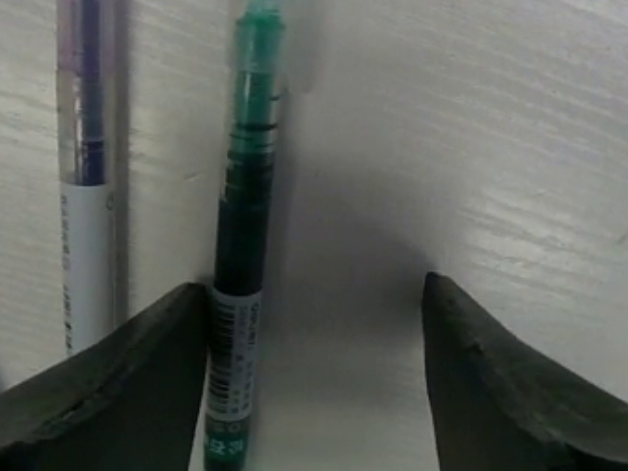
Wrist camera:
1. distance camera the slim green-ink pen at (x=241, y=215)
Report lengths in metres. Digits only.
0.135
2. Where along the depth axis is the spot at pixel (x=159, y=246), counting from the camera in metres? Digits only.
0.144
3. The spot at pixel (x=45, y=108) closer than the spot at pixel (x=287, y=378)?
Yes.
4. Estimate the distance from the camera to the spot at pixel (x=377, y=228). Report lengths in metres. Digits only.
0.142
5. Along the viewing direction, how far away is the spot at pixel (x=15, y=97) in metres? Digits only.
0.132
